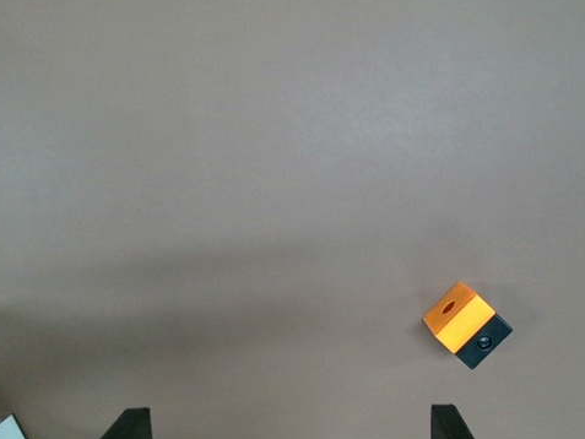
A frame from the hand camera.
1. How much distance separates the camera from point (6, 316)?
0.664 m or so.
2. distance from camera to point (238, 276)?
Point (238, 276) sits about 0.639 m away.
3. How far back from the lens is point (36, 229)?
Looks like 0.649 m.
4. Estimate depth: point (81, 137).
Somewhere near 0.631 m.
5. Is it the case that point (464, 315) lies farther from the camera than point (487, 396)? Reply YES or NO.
NO
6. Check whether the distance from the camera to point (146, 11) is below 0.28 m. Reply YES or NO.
NO
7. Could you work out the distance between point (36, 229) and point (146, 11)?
Approximately 0.317 m.
